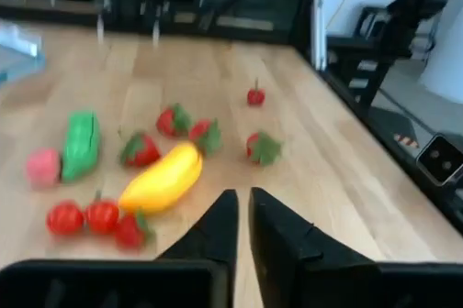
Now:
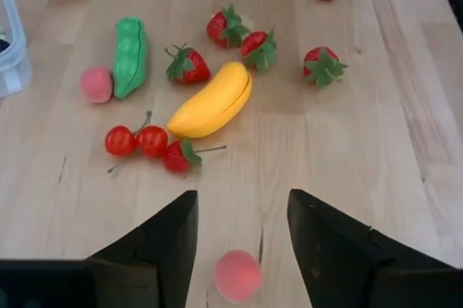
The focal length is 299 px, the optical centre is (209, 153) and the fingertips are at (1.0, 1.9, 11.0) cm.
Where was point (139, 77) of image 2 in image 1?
[89, 161]
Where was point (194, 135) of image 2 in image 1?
[146, 209]
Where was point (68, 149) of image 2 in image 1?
out of view
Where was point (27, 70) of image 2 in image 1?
out of view
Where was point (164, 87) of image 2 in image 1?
[115, 170]
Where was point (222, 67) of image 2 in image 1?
[173, 147]
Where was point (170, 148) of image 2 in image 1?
[121, 223]
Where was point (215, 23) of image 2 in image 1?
[164, 115]
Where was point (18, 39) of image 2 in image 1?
out of view
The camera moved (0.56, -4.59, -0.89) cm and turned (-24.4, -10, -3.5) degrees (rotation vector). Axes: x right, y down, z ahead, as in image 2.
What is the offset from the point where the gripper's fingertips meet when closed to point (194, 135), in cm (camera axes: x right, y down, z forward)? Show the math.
Match in image 1: (146, 209)
Lens distortion: small
With the camera's turn undone = (146, 209) rotated by (24.4, 10, 3.5) degrees = (200, 77)
Shift in y = 77 - 135 = -58 px
Pixels from centre = 77 - 153 = -76 px
Depth = (focal length · move down - pixels from centre · move ahead) / shift = (299 · (-4.59) - (-76) · (-0.89)) / (-58) = (-1372.41 - 67.64) / (-58) = -1440.05 / (-58) = 24.8 cm
Right of the camera = (x - centre x) · depth / focal length = (194 - 209) · 24.8 / 299 = -1.2 cm
Down from the camera = (y - centre y) · depth / focal length = (135 - 153) · 24.8 / 299 = -1.5 cm
From the fingertips = (right, down, depth) - fingertips = (-1.2, -1.5, 24.8) - (1.0, 1.9, 11.0) = (-2.2, -3.4, 13.8) cm
Between the fingers? no
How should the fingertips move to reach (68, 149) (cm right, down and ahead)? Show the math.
Match in image 1: out of view, so can't triangulate
Estimated depth ≈ 25.1 cm
Right of the camera = (x - centre x) · depth / focal length = (68 - 209) · 25.1 / 299 = -11.8 cm
Down from the camera = (y - centre y) · depth / focal length = (149 - 153) · 25.1 / 299 = -0.3 cm
From the fingertips = (right, down, depth) - fingertips = (-11.8, -0.3, 25.1) - (1.0, 1.9, 11.0) = (-12.8, -2.2, 14.1) cm
Between the fingers? no
